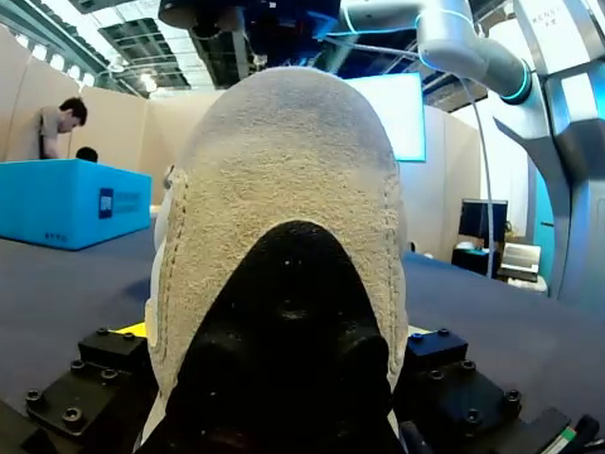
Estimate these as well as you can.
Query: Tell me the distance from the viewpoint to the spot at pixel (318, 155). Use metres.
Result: roughly 0.071 metres
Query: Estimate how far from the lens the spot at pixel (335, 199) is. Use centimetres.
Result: roughly 7.0 centimetres
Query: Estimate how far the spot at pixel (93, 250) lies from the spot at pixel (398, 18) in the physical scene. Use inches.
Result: roughly 25.2 inches
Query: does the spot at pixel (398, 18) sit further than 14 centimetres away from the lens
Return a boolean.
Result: true
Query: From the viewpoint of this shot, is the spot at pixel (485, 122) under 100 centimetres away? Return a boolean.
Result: false
